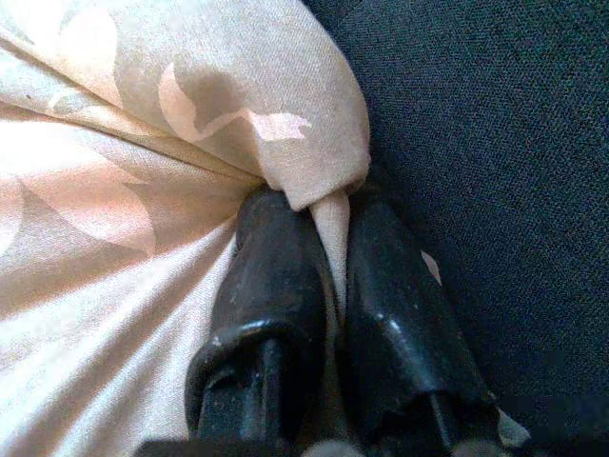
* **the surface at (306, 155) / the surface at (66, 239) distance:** 2.2 inches
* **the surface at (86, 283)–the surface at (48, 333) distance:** 0.5 inches
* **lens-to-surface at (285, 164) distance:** 2.6 inches
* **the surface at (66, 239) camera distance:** 3.2 inches
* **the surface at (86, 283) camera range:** 3.3 inches
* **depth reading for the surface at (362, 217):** 2.5 inches
